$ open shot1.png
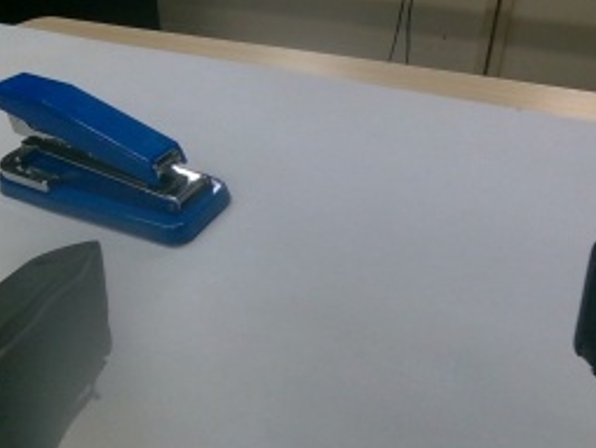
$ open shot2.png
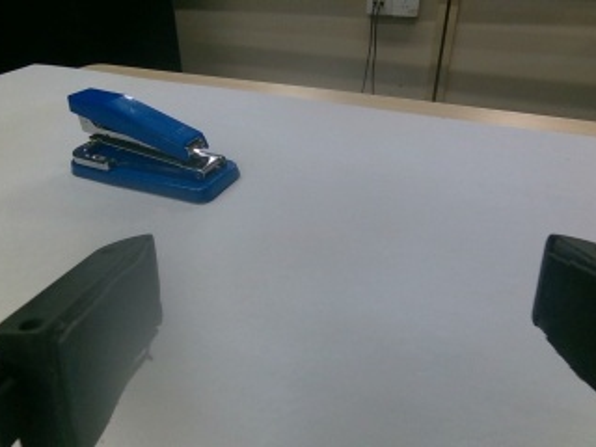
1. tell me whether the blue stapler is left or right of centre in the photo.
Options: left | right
left
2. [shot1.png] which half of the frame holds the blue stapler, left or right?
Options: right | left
left
